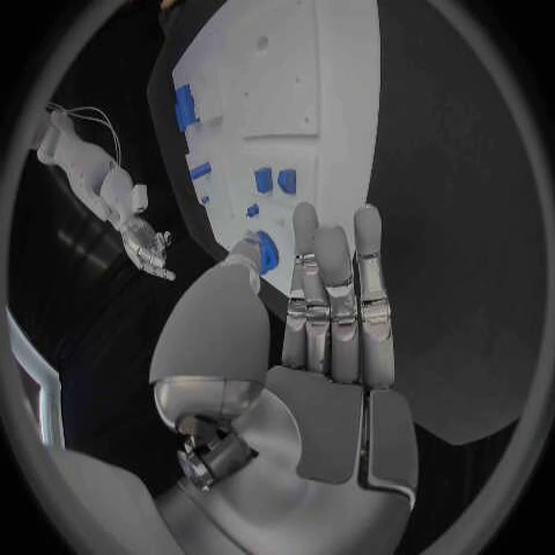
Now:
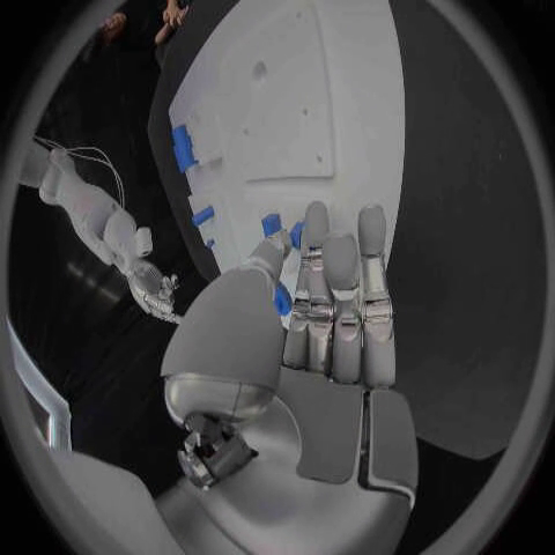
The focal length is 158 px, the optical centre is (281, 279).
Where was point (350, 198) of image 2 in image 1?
[332, 155]
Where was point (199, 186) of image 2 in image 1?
[198, 143]
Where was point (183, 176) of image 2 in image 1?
[182, 134]
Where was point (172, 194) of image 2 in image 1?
[169, 154]
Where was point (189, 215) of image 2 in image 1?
[184, 172]
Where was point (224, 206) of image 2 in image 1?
[221, 162]
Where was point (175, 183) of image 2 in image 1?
[172, 142]
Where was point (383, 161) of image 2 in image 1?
[360, 125]
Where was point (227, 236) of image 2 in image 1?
[221, 191]
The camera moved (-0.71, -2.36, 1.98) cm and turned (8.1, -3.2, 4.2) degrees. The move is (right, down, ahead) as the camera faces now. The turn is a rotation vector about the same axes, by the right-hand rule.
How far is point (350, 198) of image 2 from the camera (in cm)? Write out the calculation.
Match in image 1: (332, 155)
Lens distortion: too large to triangulate
Depth ≈ 10.7 cm
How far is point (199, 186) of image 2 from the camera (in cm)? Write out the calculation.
Match in image 1: (198, 143)
Lens distortion: too large to triangulate
Depth ≈ 27.2 cm
